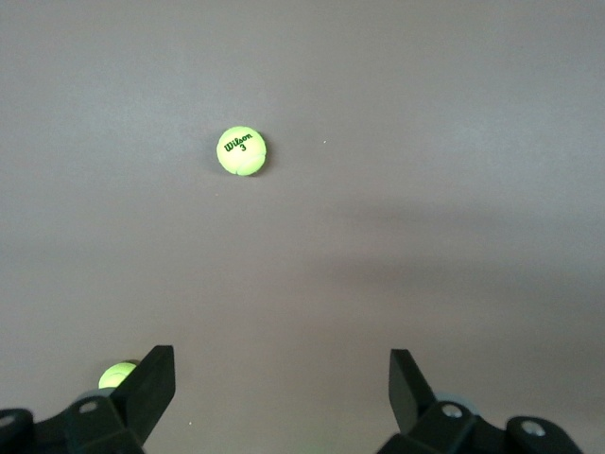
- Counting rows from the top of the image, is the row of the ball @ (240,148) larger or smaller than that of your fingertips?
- The row number is smaller for the ball @ (240,148).
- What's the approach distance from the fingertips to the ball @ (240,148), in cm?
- Close to 34.5 cm.
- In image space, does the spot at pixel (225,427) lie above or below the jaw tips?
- The spot at pixel (225,427) appears below the jaw tips in the picture.
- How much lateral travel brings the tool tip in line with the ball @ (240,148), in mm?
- It's 78 mm to the left.
